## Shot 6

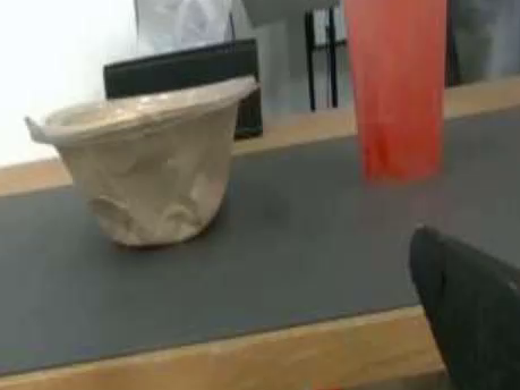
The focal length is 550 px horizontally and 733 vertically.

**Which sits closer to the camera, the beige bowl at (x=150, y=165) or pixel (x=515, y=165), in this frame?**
The nearer one is the beige bowl at (x=150, y=165).

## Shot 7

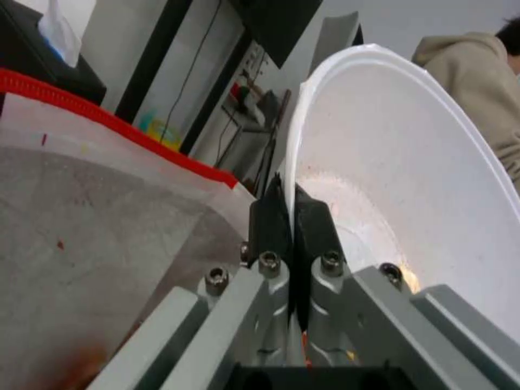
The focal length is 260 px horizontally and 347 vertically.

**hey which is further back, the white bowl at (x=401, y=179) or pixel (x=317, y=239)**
I'd go with the white bowl at (x=401, y=179).

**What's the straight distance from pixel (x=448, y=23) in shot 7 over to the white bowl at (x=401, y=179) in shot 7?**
Looks like 104 in.

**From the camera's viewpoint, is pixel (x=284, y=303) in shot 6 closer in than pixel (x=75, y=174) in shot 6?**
yes

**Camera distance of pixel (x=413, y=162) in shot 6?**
Its depth is about 17 in.

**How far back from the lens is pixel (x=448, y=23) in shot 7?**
85 in.

